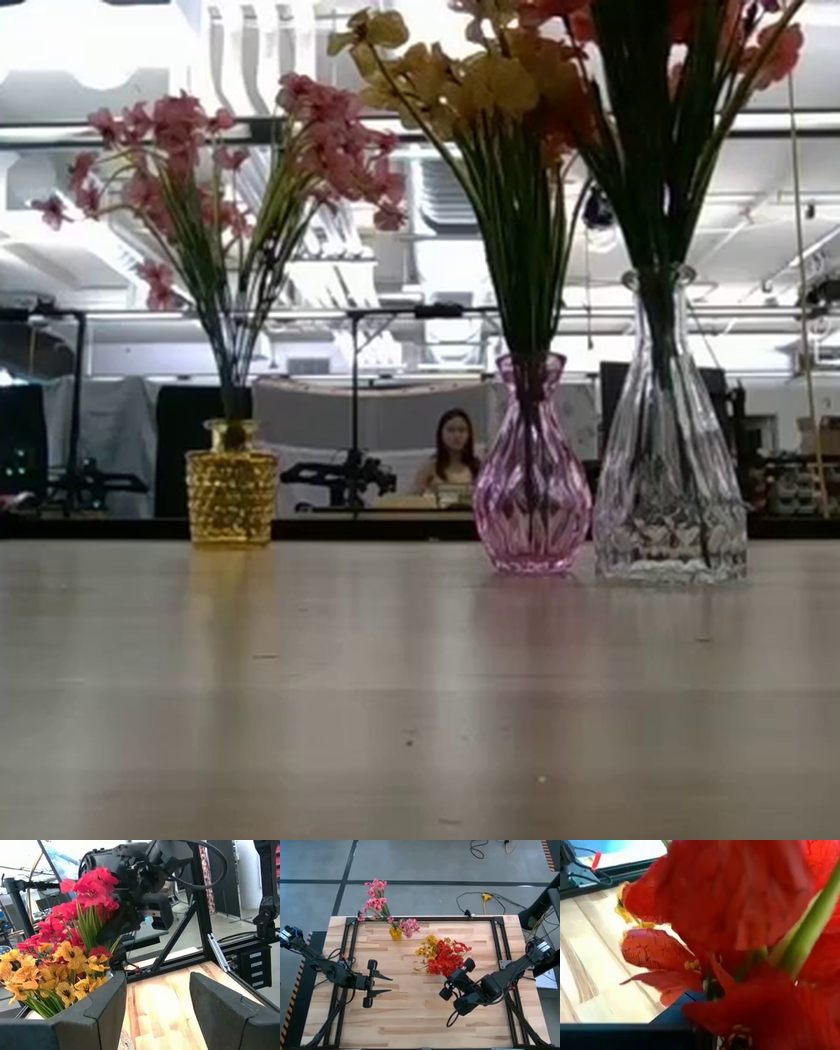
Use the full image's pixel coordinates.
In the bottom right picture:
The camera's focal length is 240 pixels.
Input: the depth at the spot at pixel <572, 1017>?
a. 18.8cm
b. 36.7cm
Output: b. 36.7cm
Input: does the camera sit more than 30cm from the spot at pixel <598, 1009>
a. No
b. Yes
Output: b. Yes
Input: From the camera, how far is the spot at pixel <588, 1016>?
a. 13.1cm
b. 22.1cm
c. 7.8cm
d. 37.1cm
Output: d. 37.1cm
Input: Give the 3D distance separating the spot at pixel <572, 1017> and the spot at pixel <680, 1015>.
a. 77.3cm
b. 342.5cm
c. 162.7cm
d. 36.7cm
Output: d. 36.7cm
